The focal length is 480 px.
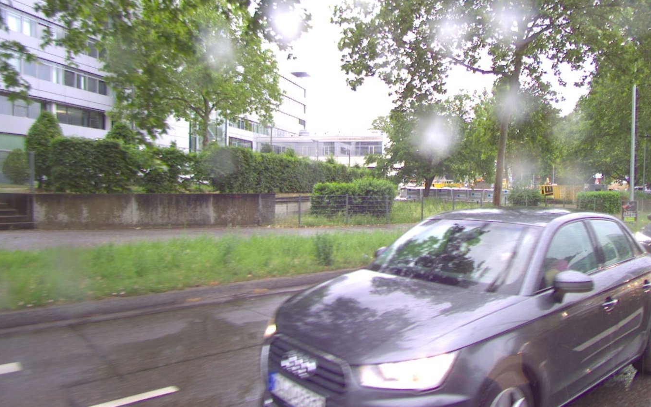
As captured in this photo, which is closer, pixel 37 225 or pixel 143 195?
pixel 37 225

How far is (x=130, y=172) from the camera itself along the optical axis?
1735 centimetres

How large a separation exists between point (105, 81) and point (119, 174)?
25.7ft

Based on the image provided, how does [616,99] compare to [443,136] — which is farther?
[443,136]

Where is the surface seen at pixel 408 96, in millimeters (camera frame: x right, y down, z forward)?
(2911, -3581, 16486)

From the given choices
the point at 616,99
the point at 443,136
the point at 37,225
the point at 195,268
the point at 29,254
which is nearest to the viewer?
the point at 195,268

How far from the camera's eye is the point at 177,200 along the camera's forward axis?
59.1 feet

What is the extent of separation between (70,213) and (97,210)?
0.78 meters

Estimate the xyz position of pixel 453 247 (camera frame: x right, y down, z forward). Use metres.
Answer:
(1.24, 0.41, 4.58)

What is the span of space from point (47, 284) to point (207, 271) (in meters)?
2.38

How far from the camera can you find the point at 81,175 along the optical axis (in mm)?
16341

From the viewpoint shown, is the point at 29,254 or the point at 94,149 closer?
the point at 29,254

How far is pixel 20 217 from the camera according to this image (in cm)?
1536

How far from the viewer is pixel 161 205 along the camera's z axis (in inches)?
697

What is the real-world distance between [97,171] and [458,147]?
25.4m

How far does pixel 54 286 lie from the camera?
6.73 metres

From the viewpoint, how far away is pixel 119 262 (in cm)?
846

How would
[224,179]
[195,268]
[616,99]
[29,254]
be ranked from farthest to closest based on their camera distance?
1. [616,99]
2. [224,179]
3. [29,254]
4. [195,268]

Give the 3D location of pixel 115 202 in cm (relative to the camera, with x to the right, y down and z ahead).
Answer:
(-709, -3, 1680)

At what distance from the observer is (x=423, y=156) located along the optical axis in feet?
115

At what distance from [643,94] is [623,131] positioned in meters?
2.03

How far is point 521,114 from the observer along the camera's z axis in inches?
652

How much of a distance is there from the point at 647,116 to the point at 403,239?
2515cm
